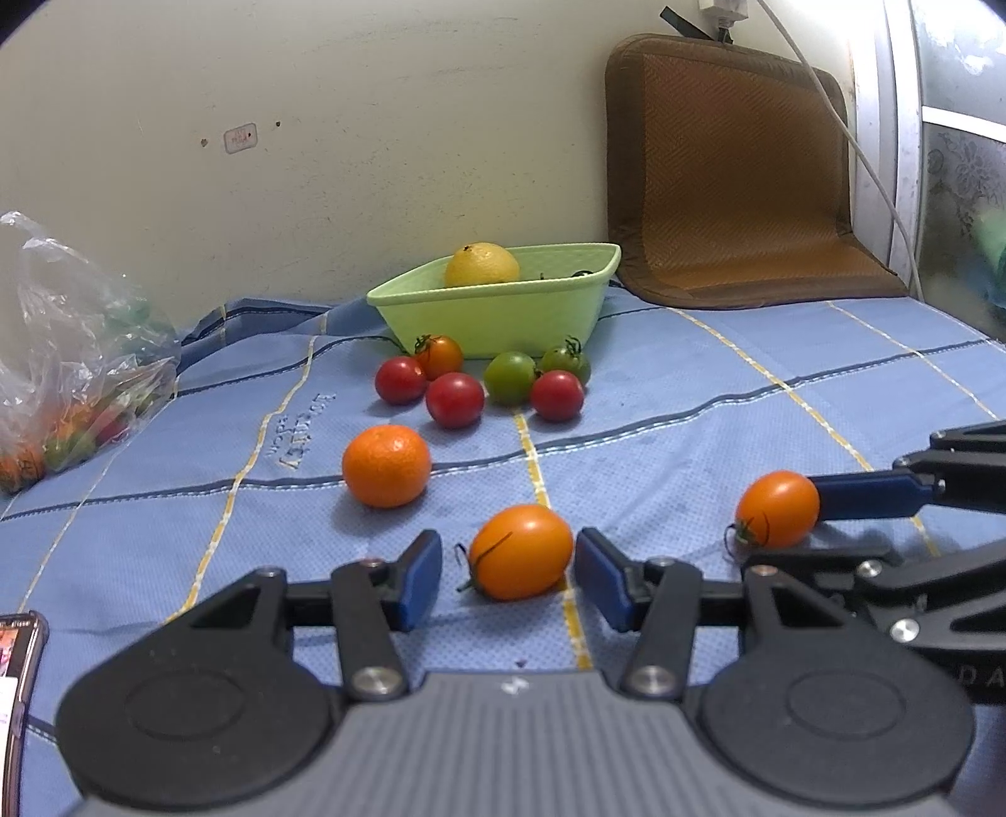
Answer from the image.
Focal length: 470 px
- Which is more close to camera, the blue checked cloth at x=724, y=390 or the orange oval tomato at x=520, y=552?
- The orange oval tomato
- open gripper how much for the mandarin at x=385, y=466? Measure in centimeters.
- 3.6 cm
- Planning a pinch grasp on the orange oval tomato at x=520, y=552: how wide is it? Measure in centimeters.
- 3.3 cm
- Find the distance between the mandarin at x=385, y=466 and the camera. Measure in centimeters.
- 17.1 cm
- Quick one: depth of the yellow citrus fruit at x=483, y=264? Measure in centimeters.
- 35.8 cm
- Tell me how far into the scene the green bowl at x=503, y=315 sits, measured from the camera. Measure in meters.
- 0.273 m
